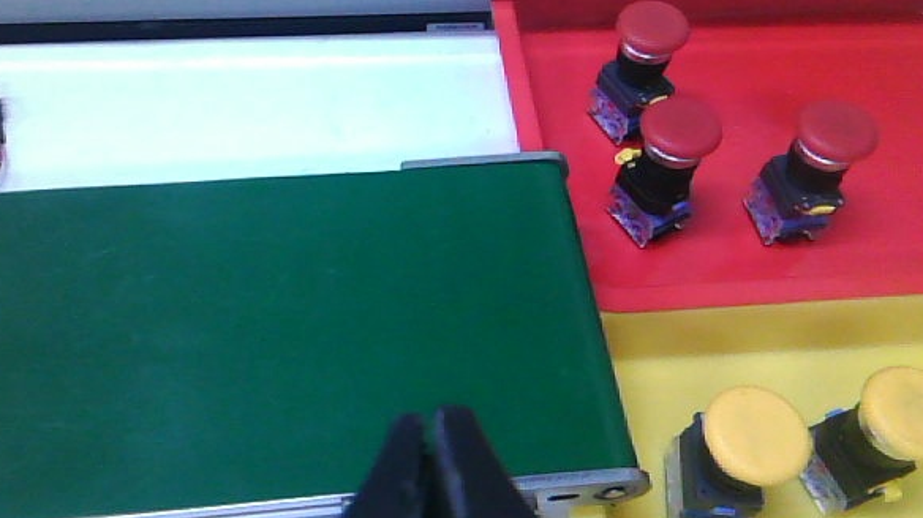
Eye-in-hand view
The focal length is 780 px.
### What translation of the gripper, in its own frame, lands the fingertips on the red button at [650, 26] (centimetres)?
right 11.1 cm, then up 4.2 cm, then forward 32.9 cm

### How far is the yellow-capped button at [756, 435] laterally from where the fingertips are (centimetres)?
right 11.5 cm

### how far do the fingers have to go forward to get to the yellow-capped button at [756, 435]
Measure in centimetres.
14.7 cm

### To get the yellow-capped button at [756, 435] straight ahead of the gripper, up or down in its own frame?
down

